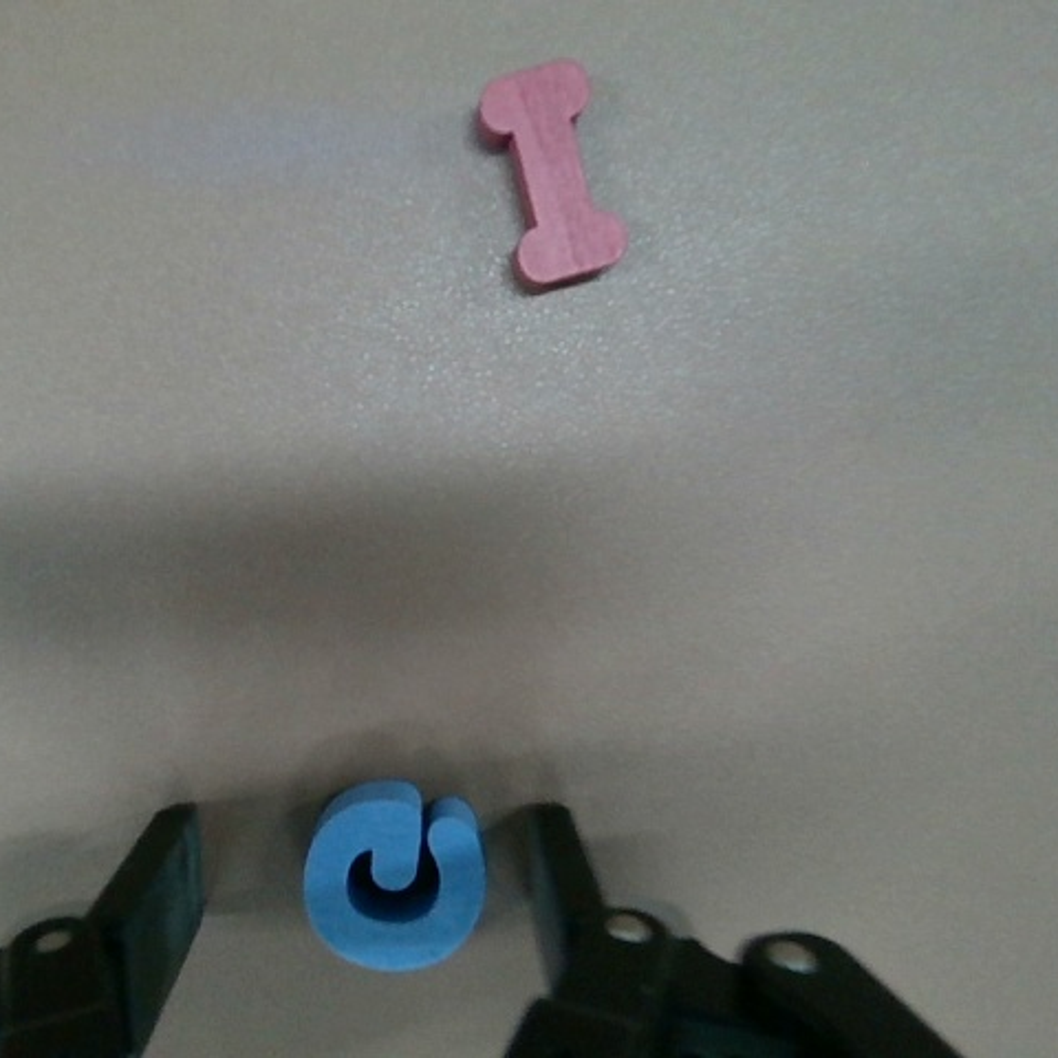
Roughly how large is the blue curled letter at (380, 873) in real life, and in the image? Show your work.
Real span ≈ 3.0 cm
Endpoints: (309, 851), (481, 904)
Span in pixels = √((481 − 309)² + (904 − 851)²) = 180 px
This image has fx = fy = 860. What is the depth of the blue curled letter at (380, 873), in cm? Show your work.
Distance = focal length × real span ÷ span in pixels = 860 × 3.0 ÷ 180 = 14.3 cm
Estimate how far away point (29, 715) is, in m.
0.146
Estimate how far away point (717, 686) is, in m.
0.147
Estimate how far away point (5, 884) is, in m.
0.149
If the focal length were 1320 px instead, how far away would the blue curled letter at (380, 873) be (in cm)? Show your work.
Distance = focal length × real span ÷ span in pixels = 1320 × 3.0 ÷ 180 = 22.0 cm
